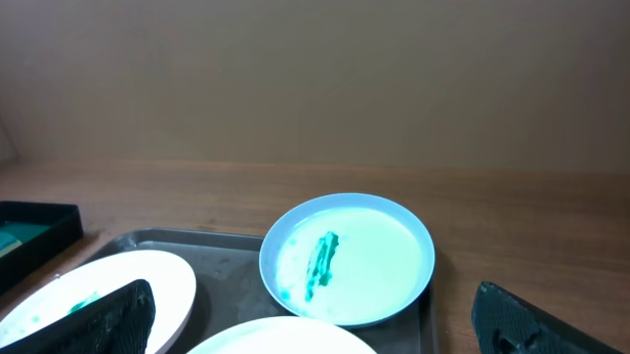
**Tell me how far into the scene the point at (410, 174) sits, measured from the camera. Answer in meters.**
0.584

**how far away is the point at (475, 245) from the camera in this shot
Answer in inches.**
15.7

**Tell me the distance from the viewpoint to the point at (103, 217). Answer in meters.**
0.532

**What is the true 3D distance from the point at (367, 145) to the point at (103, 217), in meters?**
0.460

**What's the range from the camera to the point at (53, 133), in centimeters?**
79.8

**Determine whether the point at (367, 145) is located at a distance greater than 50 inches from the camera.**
No.

